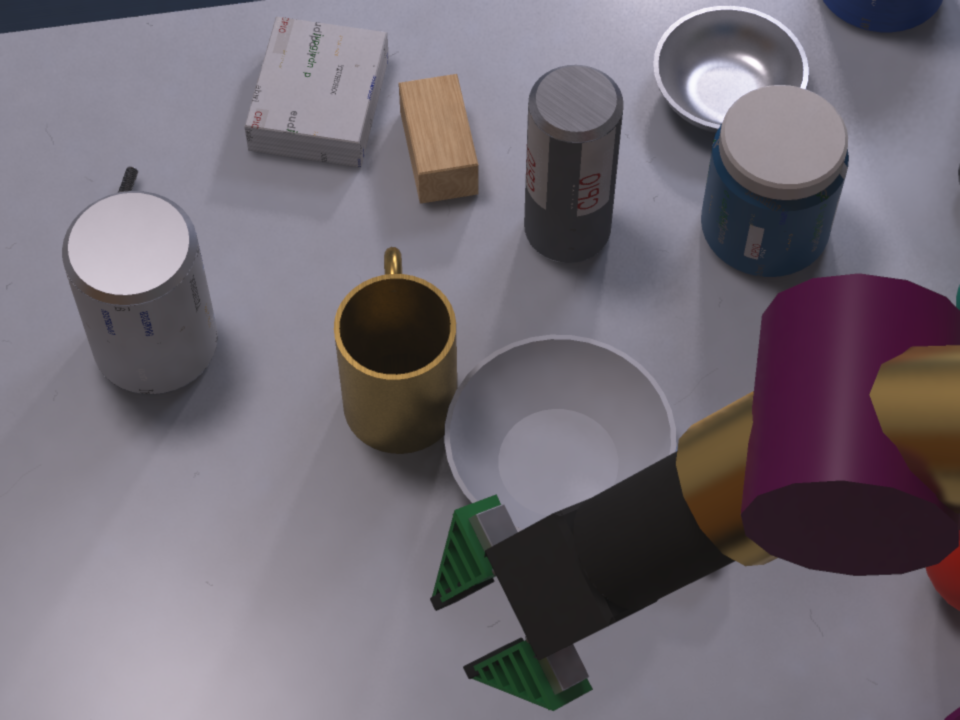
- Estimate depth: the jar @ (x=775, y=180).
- 117.5 cm
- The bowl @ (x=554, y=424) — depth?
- 120.5 cm
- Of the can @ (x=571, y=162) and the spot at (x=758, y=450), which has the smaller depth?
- the spot at (x=758, y=450)
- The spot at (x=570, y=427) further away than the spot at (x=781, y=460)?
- yes
